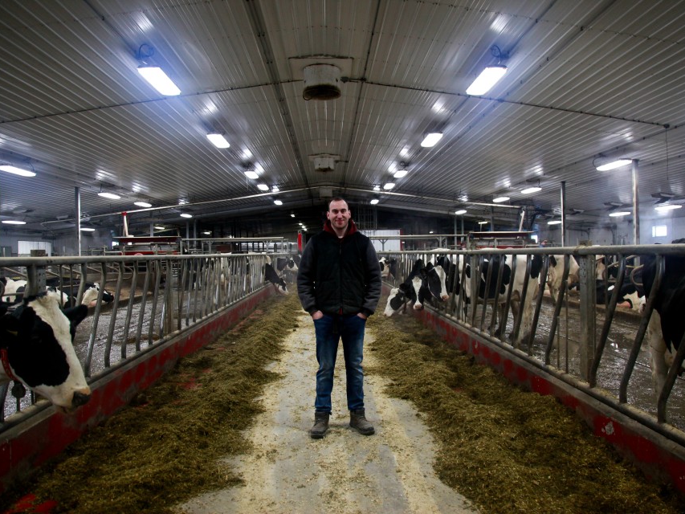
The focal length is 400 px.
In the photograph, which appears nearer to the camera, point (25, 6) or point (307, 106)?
point (25, 6)

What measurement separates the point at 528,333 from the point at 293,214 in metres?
26.9

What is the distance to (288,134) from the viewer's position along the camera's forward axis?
1162 cm

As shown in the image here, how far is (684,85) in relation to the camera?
7115mm

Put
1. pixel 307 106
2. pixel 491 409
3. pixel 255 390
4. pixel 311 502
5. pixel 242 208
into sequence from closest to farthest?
pixel 311 502
pixel 491 409
pixel 255 390
pixel 307 106
pixel 242 208

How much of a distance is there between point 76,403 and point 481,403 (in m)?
3.09

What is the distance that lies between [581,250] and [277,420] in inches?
117

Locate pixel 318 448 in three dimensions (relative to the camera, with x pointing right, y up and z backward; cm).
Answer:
(-18, -143, -303)

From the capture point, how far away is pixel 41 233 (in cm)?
2781

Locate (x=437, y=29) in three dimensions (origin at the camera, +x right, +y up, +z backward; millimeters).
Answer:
(1404, 3361, -5926)

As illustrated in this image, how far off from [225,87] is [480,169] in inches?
381

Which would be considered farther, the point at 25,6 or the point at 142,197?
the point at 142,197

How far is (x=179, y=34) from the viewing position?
240 inches

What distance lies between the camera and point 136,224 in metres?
27.6

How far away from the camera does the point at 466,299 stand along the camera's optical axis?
20.3ft

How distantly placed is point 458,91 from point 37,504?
8.40m

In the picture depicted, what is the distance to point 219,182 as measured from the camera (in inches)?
666

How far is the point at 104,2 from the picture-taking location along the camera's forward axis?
17.2 ft

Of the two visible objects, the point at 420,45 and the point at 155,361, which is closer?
the point at 155,361

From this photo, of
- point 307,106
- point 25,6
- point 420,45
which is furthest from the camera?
point 307,106

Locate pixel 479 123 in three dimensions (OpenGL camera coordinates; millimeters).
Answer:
(3383, 3288, -9831)

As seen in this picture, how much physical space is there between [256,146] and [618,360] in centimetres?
1047

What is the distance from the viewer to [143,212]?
22.9m
